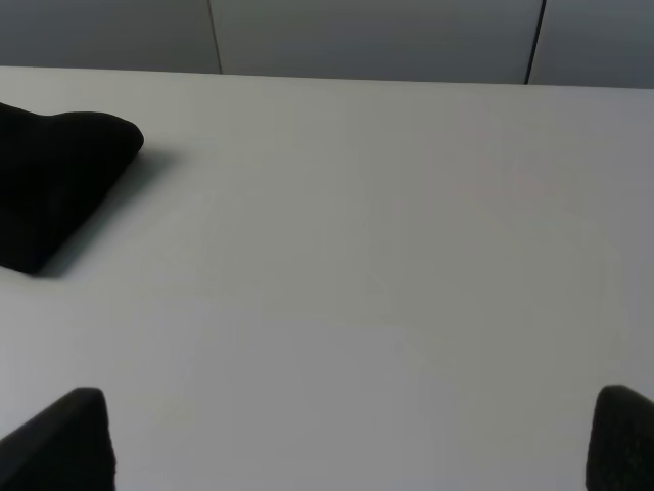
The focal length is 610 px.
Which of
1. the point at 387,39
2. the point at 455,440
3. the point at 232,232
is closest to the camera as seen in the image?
the point at 455,440

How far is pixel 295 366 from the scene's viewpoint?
0.410m

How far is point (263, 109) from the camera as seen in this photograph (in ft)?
2.026

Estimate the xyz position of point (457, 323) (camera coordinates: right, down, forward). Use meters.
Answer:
(0.090, 0.050, 0.422)

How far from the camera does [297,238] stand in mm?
496

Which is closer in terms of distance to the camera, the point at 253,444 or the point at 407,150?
the point at 253,444

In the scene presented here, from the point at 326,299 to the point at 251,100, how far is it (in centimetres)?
27.0

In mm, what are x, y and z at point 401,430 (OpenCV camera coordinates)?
(46, 108, 372)

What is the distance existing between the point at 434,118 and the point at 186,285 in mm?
294

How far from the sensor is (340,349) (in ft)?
1.363

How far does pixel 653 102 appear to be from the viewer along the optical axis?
1.976 ft

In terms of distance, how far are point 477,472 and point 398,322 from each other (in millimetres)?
112

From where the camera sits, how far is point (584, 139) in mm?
567

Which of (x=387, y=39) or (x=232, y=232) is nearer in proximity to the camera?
(x=232, y=232)

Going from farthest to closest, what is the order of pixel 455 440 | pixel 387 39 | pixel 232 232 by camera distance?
pixel 387 39 → pixel 232 232 → pixel 455 440

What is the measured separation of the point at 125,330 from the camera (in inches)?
17.17

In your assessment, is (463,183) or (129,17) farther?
(129,17)

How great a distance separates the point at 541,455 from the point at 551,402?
0.036m

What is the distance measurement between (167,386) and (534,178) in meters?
0.343

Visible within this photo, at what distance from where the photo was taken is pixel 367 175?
54.4 centimetres

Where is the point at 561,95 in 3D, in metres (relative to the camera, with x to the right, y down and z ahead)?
(0.236, -0.154, 0.620)

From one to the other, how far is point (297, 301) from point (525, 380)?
0.539 feet

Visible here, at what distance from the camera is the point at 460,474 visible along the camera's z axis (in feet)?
1.159
